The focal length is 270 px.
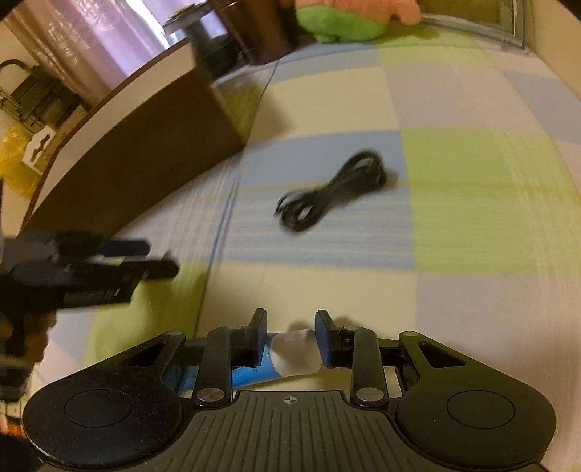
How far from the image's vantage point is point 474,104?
0.212 metres

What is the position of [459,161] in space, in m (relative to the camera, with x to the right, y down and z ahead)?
(0.148, -0.079, 0.194)

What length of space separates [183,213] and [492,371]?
303 millimetres

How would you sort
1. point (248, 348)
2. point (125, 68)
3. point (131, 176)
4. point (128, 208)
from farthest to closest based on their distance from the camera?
point (125, 68) → point (128, 208) → point (131, 176) → point (248, 348)

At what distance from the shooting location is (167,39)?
1056mm

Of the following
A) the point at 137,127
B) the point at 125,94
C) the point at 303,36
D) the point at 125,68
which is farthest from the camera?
the point at 125,68

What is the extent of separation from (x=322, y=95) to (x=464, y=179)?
0.202 metres

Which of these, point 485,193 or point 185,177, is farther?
point 185,177

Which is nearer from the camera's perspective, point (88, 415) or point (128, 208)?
point (88, 415)

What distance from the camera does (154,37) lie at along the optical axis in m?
1.035

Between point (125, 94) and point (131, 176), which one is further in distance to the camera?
point (125, 94)

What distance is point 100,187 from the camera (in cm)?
25.8

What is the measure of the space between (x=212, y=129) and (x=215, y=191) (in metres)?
0.069

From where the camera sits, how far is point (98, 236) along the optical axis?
0.205 metres

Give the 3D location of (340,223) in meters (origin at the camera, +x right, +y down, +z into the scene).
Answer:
(0.040, -0.023, 0.211)

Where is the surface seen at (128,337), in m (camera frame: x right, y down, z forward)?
(-0.170, 0.090, 0.239)

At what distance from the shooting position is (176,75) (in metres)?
0.377

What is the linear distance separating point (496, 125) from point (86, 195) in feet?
1.518

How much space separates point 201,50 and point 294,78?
0.755 feet

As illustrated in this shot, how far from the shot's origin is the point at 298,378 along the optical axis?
166mm

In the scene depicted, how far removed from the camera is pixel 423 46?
28.6 cm

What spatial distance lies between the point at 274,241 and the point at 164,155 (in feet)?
0.543

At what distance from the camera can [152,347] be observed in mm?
76
